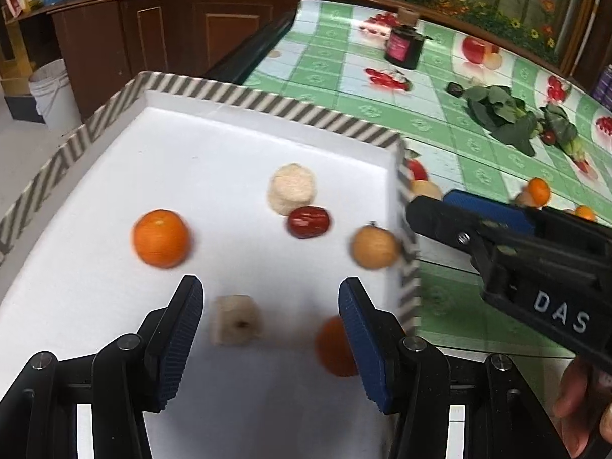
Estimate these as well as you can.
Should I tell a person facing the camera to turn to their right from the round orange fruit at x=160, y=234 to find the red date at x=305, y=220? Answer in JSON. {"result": "no"}
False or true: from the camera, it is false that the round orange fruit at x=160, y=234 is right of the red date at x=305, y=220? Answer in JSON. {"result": "true"}
